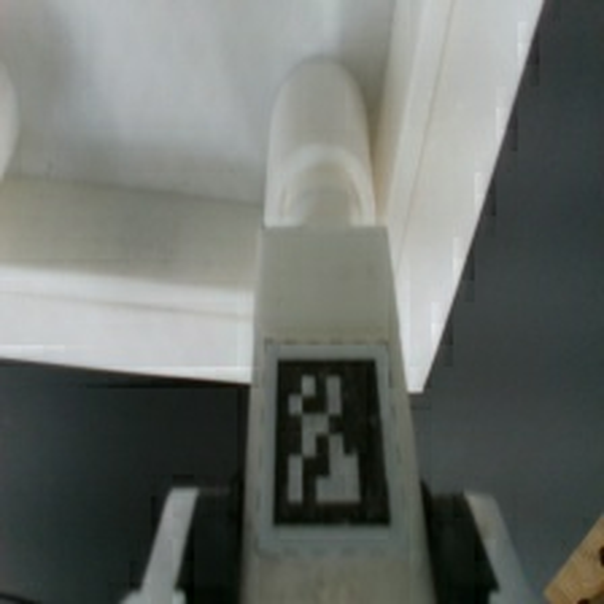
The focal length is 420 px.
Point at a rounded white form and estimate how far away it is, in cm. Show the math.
Location: (324, 149)
Opposite edges: (270, 142), (368, 142)
Size in the image = 368 - 270 = 98 px
Real size ≈ 3.0 cm
Distance from the camera = focal length · real size / size in the image = 420 · 3.0 / 98 = 12.9 cm
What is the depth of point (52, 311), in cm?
14.4
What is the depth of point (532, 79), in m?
0.14
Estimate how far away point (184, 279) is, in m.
0.14
